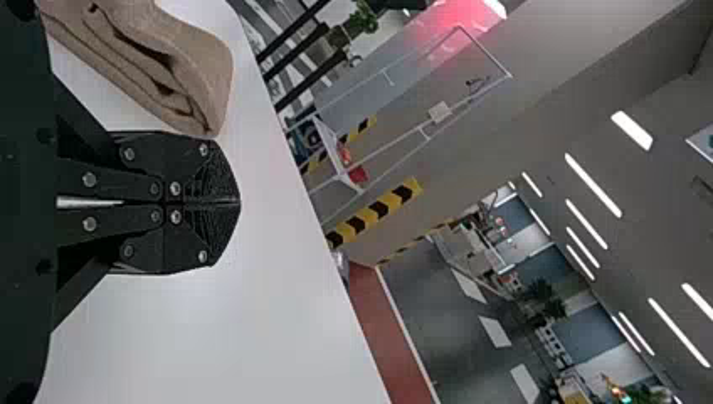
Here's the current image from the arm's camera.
i need the depth for the surface at (658, 292) -> 20 feet
Depth of the surface at (661, 382) from the viewer? -> 37 feet
What's the depth to the surface at (594, 59)? -> 7 feet
